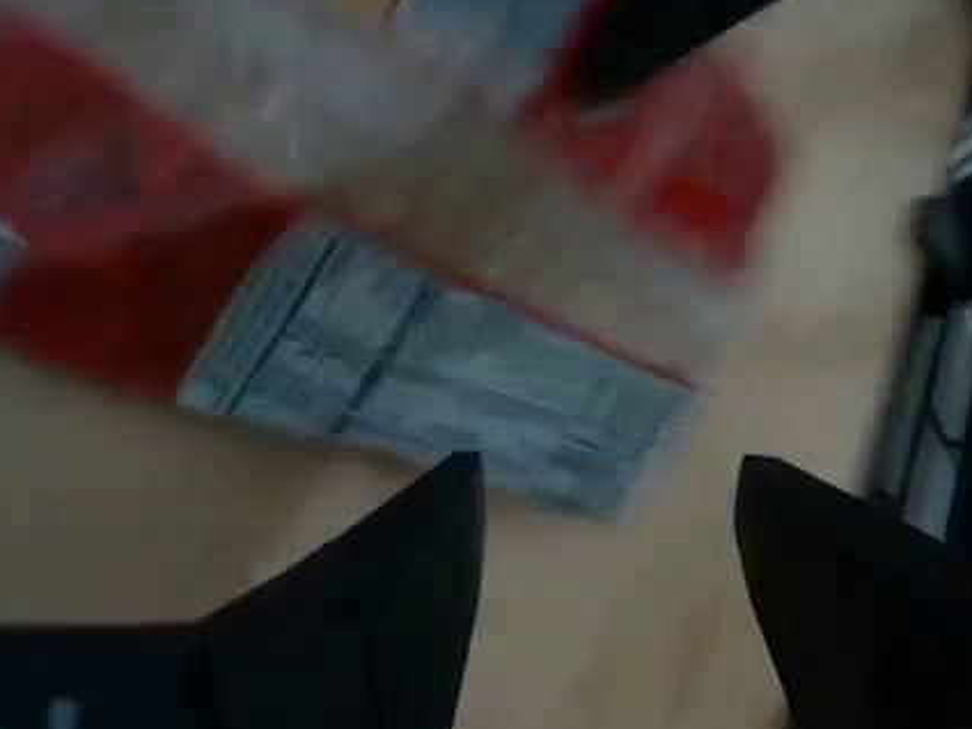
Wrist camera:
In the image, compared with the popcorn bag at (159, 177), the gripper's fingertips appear lower.
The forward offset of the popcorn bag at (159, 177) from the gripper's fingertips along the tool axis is 0.03 m.
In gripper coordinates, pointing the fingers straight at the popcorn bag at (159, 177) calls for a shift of 0.08 m to the left and 0.04 m up.
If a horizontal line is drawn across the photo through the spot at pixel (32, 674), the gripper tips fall above it.
